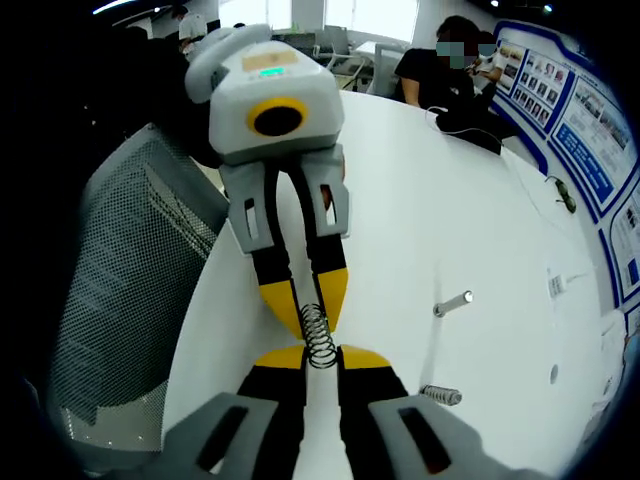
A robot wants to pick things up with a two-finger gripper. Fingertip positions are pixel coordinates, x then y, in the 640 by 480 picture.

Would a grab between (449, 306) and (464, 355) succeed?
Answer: No

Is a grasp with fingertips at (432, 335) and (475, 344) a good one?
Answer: No

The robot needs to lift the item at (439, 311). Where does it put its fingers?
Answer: [[444, 280], [459, 330]]

